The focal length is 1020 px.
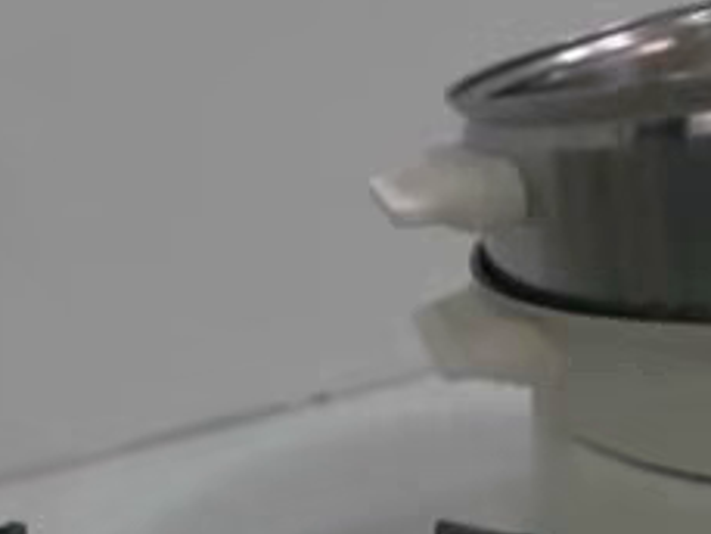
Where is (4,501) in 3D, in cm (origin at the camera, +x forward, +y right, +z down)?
(67.4, -24.3, 16.3)

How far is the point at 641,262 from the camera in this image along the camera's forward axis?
322 millimetres

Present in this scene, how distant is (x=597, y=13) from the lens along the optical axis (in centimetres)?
71.5

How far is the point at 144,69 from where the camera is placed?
672 mm

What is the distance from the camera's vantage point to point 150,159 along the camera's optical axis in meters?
0.685

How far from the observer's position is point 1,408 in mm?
703

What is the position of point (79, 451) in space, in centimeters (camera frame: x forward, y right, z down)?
(71.9, -20.2, 13.5)

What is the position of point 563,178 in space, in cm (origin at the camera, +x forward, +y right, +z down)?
(33.4, 6.3, -2.7)

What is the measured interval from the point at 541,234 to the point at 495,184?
23mm

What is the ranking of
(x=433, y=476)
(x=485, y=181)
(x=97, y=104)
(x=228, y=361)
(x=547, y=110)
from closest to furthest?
(x=547, y=110) → (x=485, y=181) → (x=433, y=476) → (x=97, y=104) → (x=228, y=361)

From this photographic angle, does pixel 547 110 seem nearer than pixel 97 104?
Yes

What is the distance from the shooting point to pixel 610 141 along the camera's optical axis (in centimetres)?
31.5

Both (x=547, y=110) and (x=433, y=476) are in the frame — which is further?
(x=433, y=476)

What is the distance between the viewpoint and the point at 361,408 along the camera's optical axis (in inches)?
27.83

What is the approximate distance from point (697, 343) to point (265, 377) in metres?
0.450

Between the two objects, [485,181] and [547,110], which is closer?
[547,110]

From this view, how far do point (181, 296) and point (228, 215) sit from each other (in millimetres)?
66

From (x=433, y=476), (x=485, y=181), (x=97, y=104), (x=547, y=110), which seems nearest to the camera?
(x=547, y=110)

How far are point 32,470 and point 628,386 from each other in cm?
50.5

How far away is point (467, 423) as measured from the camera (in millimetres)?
651

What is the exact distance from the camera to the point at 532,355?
366 millimetres

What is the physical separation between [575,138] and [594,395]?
88mm
